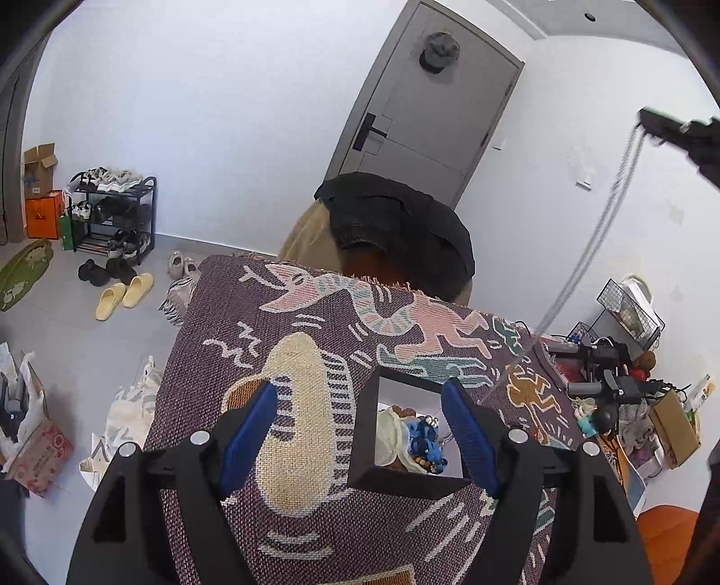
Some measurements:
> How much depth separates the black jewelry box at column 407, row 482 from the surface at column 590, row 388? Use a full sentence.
The depth of the surface at column 590, row 388 exceeds that of the black jewelry box at column 407, row 482 by 257 millimetres.
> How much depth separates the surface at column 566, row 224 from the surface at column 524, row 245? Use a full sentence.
The depth of the surface at column 524, row 245 exceeds that of the surface at column 566, row 224 by 236 millimetres.
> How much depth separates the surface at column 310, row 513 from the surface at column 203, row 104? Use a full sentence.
The depth of the surface at column 203, row 104 exceeds that of the surface at column 310, row 513 by 823 millimetres.
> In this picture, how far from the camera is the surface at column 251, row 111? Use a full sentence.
Seen from the camera, the surface at column 251, row 111 lies at a depth of 1126 millimetres.
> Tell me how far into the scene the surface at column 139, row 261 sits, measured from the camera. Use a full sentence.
In this image, the depth of the surface at column 139, row 261 is roughly 1251 millimetres.
